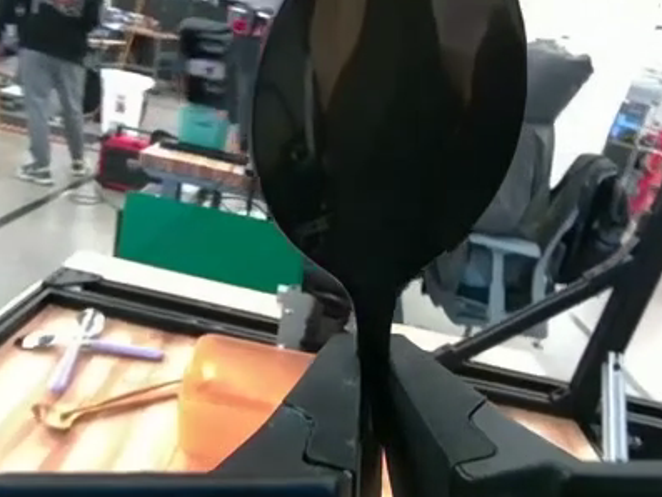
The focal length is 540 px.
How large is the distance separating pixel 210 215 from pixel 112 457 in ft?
4.062

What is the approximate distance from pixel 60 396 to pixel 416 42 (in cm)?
57.2

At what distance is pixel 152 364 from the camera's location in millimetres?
635

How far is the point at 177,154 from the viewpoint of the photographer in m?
1.757

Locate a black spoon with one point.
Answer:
(386, 114)

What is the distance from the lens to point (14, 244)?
9.226ft

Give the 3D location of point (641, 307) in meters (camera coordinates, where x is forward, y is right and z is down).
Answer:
(0.683, 0.390, 0.075)

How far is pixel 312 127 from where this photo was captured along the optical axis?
0.090 meters

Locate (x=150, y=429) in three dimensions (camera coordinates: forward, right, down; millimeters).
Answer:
(530, -181, 182)

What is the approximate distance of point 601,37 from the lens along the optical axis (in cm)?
464.9

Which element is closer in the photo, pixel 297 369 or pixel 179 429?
pixel 179 429

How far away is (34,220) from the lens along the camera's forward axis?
314.9 cm

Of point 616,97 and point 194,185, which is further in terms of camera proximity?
point 616,97

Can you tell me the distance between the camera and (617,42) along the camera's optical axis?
4.665m

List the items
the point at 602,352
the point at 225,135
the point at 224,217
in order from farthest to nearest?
1. the point at 225,135
2. the point at 224,217
3. the point at 602,352

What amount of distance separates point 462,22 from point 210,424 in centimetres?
46.4

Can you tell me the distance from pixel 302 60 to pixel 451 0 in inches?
1.00

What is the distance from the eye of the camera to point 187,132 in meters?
1.880
